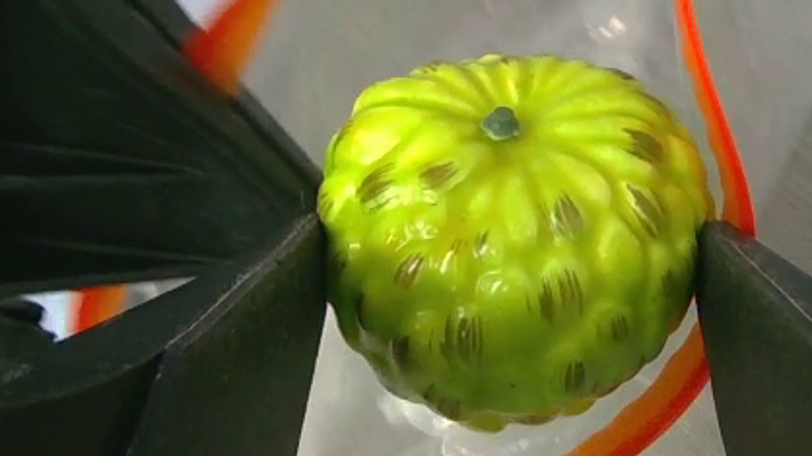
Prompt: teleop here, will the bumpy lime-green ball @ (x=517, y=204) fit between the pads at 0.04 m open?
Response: no

